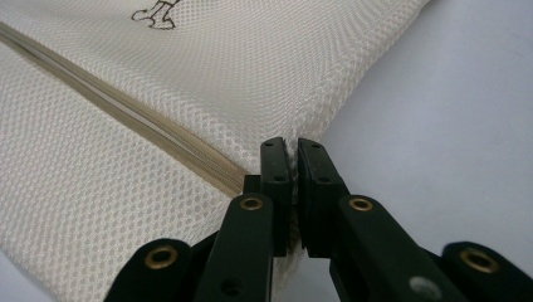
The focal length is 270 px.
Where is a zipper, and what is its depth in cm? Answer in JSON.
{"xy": [200, 157], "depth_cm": 12.0}
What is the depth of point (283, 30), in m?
0.194
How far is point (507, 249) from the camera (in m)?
0.127
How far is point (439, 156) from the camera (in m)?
0.152
